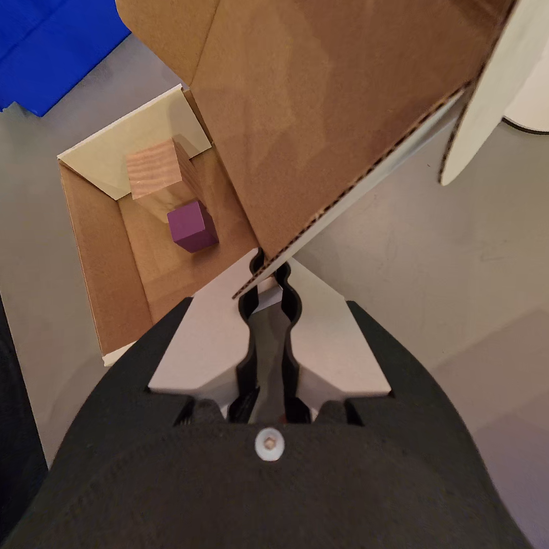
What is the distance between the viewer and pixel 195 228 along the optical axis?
0.558 ft

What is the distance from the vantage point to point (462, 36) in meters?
0.065

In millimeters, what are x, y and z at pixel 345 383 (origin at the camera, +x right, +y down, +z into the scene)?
(19, 29, 66)

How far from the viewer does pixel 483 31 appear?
0.062 m

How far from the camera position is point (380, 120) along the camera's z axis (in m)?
0.082

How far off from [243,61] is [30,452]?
1.031 feet

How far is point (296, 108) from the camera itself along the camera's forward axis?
4.12 inches

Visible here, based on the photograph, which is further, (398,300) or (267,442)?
(398,300)

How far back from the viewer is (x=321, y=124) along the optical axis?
0.097 metres

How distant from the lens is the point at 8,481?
0.180m

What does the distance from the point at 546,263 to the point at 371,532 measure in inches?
7.41

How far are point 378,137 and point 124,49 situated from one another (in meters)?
0.355

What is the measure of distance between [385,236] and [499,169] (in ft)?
0.279

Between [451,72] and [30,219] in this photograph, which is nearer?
[451,72]

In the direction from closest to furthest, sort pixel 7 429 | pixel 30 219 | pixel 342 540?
pixel 342 540, pixel 7 429, pixel 30 219

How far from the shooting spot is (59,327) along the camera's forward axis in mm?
206

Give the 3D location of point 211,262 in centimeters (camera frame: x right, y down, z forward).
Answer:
(-4.9, -0.9, 19.0)

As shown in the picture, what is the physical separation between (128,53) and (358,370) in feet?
1.288

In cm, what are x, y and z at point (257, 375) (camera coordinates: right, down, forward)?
(-1.2, 6.9, 16.5)

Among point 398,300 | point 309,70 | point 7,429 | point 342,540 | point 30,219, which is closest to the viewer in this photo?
point 342,540

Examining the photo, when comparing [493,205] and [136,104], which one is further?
[136,104]

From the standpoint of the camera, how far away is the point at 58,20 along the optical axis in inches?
9.24

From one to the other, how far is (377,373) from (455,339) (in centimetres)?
11.3
